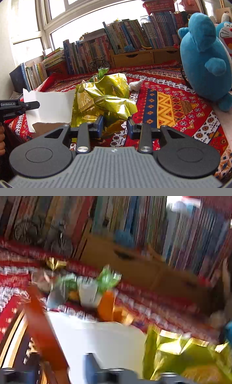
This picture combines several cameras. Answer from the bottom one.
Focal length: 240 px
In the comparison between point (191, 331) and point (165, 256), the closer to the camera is point (191, 331).
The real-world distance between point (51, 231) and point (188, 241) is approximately sixteen inches.
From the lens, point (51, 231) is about twenty-five inches away.
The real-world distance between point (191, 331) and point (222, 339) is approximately three inches.
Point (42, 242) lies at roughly twenty-five inches from the camera.
